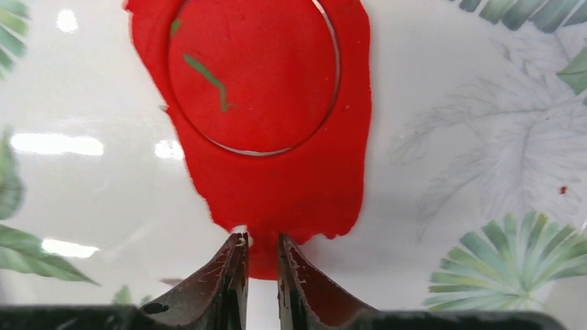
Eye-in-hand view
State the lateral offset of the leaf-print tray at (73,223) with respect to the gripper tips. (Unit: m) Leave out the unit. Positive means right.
-0.096

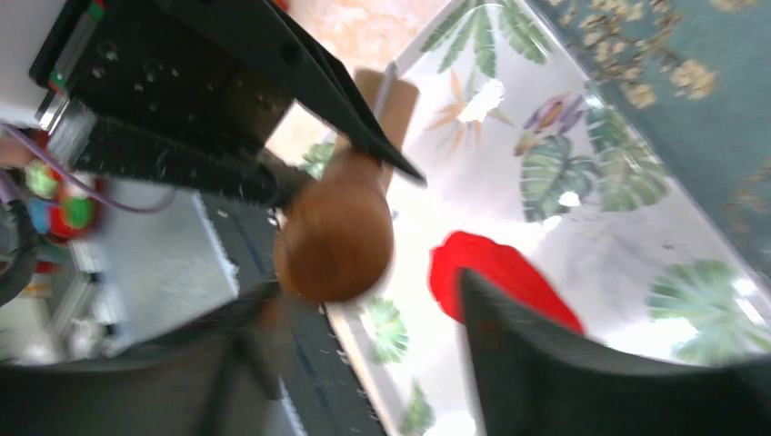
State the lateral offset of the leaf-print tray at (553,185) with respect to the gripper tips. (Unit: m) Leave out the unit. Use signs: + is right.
+0.135

